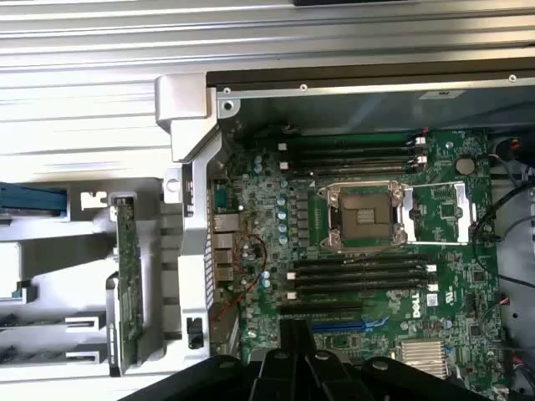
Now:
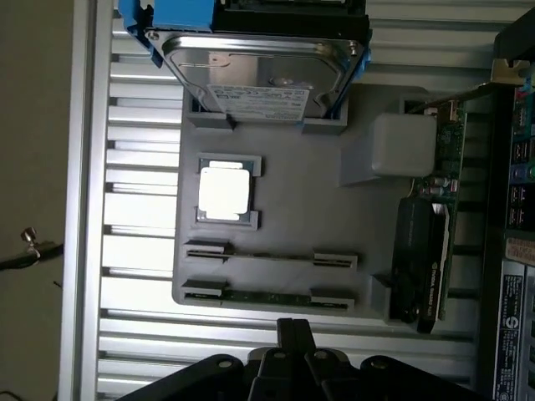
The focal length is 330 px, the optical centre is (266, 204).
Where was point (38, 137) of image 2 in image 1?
out of view
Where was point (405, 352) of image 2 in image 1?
hidden
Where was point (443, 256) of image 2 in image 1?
[117, 319]
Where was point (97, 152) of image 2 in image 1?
out of view
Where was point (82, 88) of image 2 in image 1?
out of view
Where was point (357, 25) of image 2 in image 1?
out of view
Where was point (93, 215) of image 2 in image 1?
out of view
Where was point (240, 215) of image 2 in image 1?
[13, 293]
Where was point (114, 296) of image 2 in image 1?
out of view
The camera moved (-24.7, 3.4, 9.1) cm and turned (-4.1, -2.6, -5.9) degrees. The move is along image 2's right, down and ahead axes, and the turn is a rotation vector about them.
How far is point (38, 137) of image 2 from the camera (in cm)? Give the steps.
Same point in image 1: out of view, so can't triangulate
Depth by eye ≈ 121.6 cm
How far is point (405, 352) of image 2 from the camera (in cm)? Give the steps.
Same point in image 1: hidden, so can't triangulate
Depth by eye ≈ 29.9 cm
